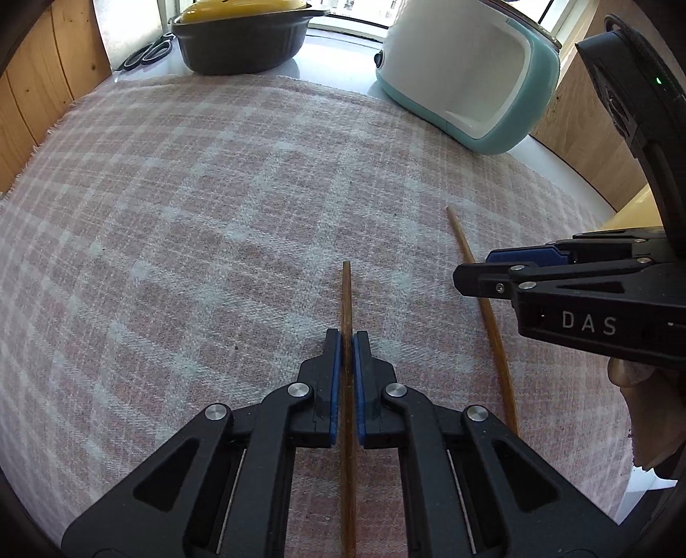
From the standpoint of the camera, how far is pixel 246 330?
121 mm

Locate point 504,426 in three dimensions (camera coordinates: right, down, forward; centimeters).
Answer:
(4.6, 4.5, 5.6)

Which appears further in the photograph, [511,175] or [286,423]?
[511,175]

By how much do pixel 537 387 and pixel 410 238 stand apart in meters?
0.141

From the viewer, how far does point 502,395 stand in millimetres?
130

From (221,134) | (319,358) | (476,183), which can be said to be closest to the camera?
(319,358)

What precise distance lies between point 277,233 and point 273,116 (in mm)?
115

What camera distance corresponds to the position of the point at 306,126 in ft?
0.609

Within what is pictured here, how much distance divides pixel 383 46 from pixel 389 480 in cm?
35.4

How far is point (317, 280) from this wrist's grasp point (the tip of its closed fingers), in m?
0.034

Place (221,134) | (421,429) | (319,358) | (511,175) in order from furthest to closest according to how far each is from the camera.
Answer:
(511,175) > (221,134) > (319,358) > (421,429)

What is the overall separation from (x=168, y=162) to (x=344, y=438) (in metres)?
0.209

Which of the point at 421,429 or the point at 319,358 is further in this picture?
the point at 319,358

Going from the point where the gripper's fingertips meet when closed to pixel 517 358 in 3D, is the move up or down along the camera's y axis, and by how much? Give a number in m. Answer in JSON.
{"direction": "down", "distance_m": 0.024}

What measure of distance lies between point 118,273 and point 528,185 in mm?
361

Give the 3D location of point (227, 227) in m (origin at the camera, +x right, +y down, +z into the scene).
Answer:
(-0.067, -0.025, 0.140)

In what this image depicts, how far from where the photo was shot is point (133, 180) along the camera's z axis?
0.140 m

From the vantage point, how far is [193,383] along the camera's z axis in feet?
0.345

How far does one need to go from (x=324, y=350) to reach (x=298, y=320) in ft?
0.103

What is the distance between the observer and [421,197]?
176 mm

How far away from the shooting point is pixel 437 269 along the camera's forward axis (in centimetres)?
15.5

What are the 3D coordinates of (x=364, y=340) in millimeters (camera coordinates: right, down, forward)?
(9, 30, 110)

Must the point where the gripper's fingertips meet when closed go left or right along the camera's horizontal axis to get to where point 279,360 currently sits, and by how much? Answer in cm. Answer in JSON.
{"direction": "left", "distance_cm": 3.1}

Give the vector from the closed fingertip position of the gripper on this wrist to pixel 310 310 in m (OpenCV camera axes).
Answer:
(-0.017, -0.015, 0.001)

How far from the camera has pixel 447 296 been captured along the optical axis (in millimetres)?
150

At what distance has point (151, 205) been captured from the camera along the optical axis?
136mm
